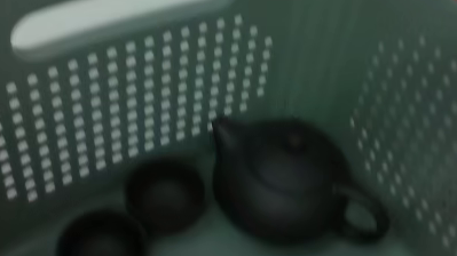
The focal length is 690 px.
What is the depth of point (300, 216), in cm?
38.4
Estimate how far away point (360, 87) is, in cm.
39.7
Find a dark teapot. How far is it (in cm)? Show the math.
Location: (284, 186)
Edges: (301, 121), (301, 241)
Apparent size = 241 - 121 = 120 px
True size ~ 6.9 cm
Distance from the camera = focal length * true size / apparent size = 690 * 6.9 / 120 = 39.7 cm
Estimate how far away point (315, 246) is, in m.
0.401
